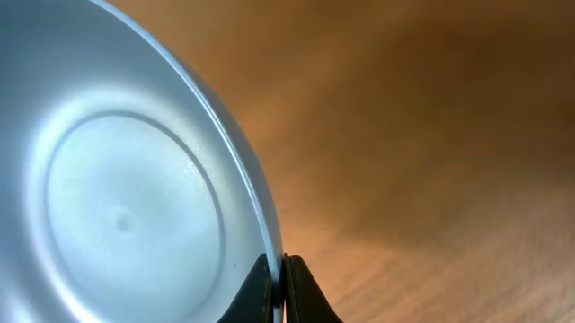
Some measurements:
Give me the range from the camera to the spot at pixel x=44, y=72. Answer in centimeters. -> It's 13 cm away.
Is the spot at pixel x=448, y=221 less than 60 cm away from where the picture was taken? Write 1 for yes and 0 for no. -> 1
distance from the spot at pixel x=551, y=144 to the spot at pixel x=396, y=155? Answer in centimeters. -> About 13 cm, straight-line.
